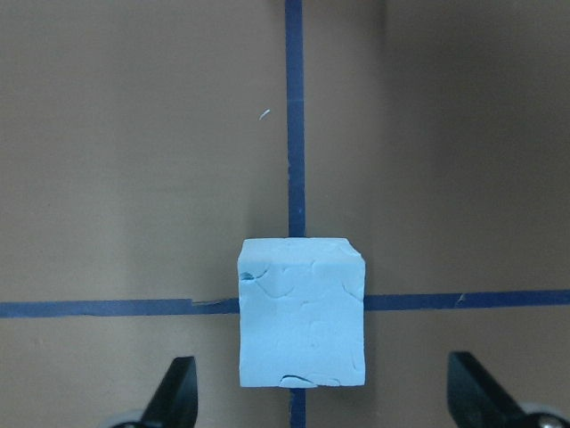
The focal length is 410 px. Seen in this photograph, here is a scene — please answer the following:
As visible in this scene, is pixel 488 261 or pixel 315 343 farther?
pixel 488 261

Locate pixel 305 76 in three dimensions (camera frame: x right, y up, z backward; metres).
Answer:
(0.010, 0.078, -0.232)

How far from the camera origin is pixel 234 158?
237mm

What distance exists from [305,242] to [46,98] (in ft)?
0.544

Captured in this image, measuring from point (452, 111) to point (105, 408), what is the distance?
27.4cm

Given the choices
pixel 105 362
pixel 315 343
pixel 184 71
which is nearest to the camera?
pixel 315 343

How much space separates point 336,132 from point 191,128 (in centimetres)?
8.3

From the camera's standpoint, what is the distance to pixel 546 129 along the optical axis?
23.9 centimetres

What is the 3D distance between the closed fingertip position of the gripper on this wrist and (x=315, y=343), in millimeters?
28

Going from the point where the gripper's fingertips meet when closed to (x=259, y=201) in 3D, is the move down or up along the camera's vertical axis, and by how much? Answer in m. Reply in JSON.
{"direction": "up", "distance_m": 0.066}

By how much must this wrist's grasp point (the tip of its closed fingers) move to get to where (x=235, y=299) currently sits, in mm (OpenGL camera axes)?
(-44, 7, -88)

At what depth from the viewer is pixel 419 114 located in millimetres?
236

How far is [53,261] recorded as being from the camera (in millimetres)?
243

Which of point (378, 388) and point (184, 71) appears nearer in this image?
point (184, 71)

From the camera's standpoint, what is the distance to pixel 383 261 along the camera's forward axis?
0.809 ft

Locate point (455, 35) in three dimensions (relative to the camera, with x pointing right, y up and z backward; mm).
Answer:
(94, 101, -231)

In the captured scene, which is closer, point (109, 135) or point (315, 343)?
point (315, 343)

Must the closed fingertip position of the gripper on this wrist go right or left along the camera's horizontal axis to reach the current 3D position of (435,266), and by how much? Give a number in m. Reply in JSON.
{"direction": "right", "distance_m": 0.076}

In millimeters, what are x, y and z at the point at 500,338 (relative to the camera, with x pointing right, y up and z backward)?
(131, -76, -254)

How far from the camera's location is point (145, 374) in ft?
0.828

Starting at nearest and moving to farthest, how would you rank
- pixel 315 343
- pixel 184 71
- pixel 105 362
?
pixel 315 343 < pixel 184 71 < pixel 105 362

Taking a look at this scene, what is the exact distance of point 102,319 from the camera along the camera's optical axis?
0.248 meters

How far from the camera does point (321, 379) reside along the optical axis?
191mm

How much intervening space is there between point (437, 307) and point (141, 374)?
7.29 inches

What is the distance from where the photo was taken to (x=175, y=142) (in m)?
0.235

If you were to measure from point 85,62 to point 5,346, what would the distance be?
6.88 inches

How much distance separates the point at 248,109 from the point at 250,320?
11.8 cm
